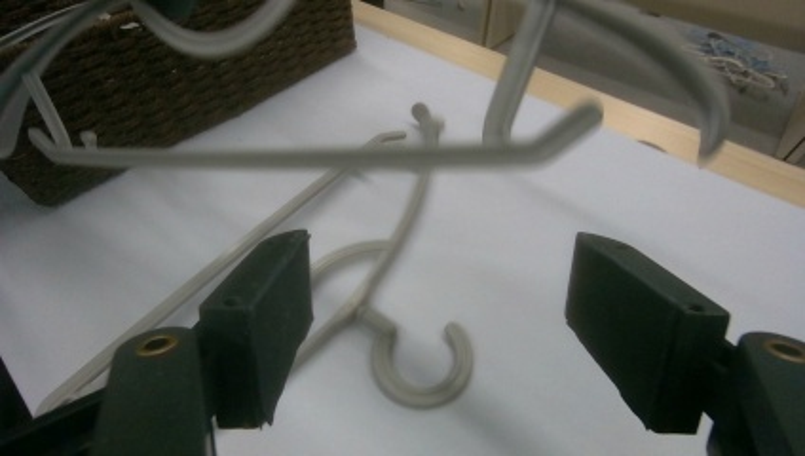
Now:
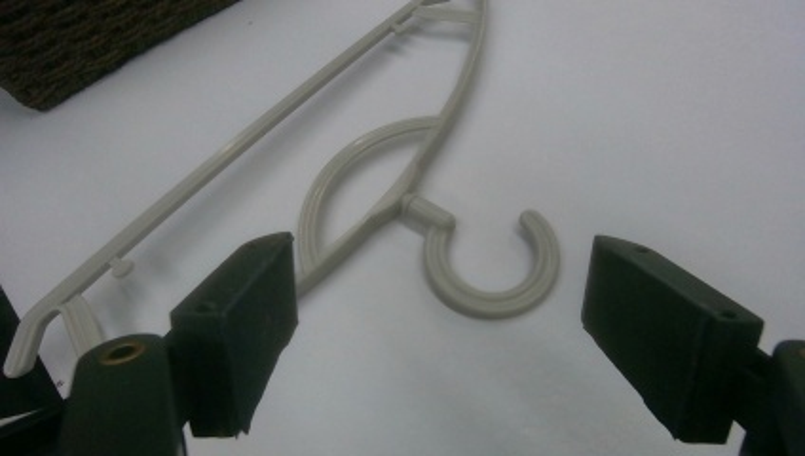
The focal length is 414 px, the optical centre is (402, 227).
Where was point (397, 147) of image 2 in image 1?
[356, 262]
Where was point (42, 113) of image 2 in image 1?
[51, 209]
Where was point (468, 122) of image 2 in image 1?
[411, 245]
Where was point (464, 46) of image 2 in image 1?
[413, 178]
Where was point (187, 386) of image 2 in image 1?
on the gripper
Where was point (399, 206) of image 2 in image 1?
[355, 314]
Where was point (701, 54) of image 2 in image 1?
[584, 200]
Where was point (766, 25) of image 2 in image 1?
[628, 182]
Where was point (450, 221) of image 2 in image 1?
[393, 328]
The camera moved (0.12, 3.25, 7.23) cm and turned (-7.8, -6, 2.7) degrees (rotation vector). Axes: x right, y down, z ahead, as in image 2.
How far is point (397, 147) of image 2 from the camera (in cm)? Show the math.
Match in image 1: (356, 262)
Lens distortion: small
Corrected for the turn = (356, 262) rotated by (7.8, 6, -2.7) degrees = (400, 207)
Parallax in y = 207 - 147 = 60 px
Pixels from centre = 207 - 227 = -20 px
Depth = (focal length × move down - pixels from centre × move ahead) / parallax = (414 × 3.25 - (-20) × 7.23) / 60 = (1345.5 - (-144.6)) / 60 = 1490.1 / 60 = 24.8 cm
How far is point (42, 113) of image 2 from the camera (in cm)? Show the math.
Match in image 1: (51, 209)
Lens distortion: small
Corrected for the turn = (51, 209) rotated by (7.8, 6, -2.7) degrees = (114, 170)
Parallax in x = 114 - 42 = 72 px
Pixels from centre = 114 - 402 = -288 px
Depth = (focal length × move right - pixels from centre × move ahead) / parallax = (414 × 0.12 - (-288) × 7.23) / 72 = (49.68 - (-2082.24)) / 72 = 2131.92 / 72 = 29.6 cm
